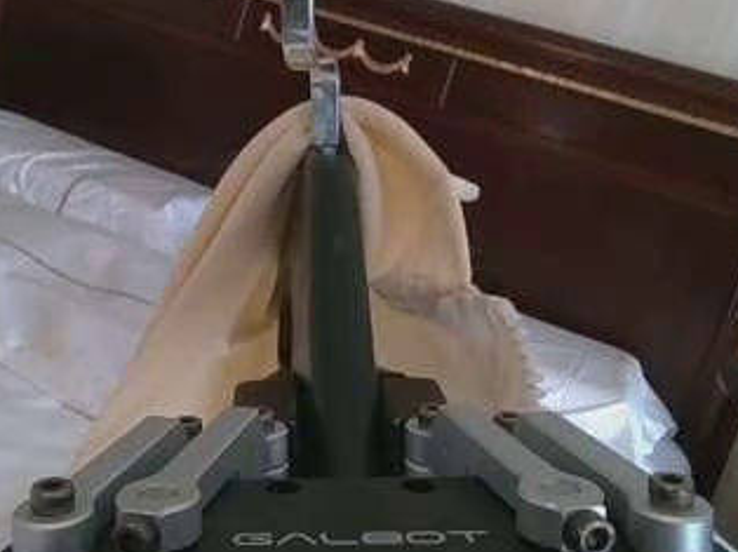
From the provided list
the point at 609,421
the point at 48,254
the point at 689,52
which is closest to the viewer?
the point at 48,254

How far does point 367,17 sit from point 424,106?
221 millimetres

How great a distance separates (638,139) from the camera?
173.3 centimetres

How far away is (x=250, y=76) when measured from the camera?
1972mm

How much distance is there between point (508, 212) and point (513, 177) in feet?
0.226

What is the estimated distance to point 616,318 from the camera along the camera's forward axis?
1779 millimetres

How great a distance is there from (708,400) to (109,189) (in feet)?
3.819

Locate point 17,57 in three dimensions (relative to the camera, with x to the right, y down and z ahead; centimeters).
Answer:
(-86.2, -53.5, 216.6)

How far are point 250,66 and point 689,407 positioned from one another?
1.101 m

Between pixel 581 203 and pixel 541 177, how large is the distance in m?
0.088

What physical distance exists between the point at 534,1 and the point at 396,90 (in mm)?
323

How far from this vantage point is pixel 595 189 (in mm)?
1766

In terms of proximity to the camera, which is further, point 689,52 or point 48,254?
point 689,52

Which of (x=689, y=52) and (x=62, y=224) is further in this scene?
(x=689, y=52)

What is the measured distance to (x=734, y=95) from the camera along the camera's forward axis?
167.1 centimetres

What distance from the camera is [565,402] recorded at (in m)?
1.397

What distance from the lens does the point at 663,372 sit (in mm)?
1764

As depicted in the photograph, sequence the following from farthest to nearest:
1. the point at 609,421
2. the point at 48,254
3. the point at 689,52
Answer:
the point at 689,52 → the point at 609,421 → the point at 48,254

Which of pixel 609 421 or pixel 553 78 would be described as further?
pixel 553 78

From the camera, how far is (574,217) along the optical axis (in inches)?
70.24

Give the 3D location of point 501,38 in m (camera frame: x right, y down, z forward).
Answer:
(0.256, -0.461, 1.788)

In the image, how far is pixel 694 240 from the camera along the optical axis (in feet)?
5.650

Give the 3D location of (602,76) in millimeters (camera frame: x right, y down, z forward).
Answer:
(432, -373, 1737)
